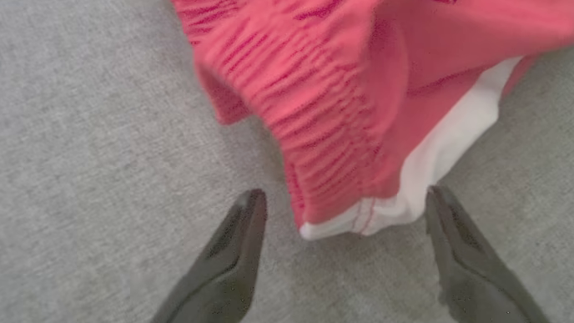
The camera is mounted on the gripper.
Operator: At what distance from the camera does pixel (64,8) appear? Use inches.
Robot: 6.7
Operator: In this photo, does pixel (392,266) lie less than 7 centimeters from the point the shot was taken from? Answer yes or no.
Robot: no
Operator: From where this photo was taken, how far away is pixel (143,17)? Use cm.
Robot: 16.6
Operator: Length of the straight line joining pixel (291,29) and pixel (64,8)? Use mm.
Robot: 125
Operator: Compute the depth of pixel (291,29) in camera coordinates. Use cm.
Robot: 8.5
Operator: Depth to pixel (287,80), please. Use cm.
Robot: 8.4
